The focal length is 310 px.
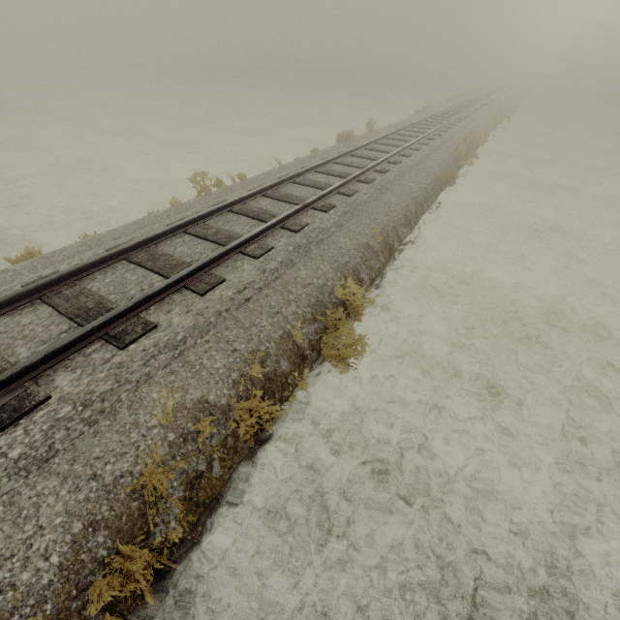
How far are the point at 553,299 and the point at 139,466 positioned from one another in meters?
8.98

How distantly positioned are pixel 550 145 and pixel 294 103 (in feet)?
81.2

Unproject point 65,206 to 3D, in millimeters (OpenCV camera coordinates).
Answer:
(-7854, -3313, 9953)

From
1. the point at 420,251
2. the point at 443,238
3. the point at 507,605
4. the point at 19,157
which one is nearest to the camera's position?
the point at 507,605

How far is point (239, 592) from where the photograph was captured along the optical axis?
300 cm

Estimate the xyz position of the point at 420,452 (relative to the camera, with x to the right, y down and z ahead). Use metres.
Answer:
(1.52, 1.96, 4.25)

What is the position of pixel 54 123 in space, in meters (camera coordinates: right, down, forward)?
(-15.67, -11.45, 19.03)

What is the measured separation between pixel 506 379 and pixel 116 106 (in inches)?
1290

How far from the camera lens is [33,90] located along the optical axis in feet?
98.1

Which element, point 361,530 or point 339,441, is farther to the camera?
point 339,441

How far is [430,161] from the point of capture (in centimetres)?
1291

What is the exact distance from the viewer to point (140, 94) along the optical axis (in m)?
31.5

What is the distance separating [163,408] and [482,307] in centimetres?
675

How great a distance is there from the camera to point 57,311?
15.0 ft

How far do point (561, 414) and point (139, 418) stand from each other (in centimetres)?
607

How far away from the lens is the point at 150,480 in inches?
122

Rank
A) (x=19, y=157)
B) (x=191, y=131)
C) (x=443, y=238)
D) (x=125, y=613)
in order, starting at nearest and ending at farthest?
1. (x=125, y=613)
2. (x=443, y=238)
3. (x=19, y=157)
4. (x=191, y=131)

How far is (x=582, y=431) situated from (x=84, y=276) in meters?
8.26

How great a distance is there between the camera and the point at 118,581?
2.62m

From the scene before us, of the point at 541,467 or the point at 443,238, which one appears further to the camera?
the point at 443,238

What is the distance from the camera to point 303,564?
10.5 ft

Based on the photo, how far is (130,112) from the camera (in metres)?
23.5
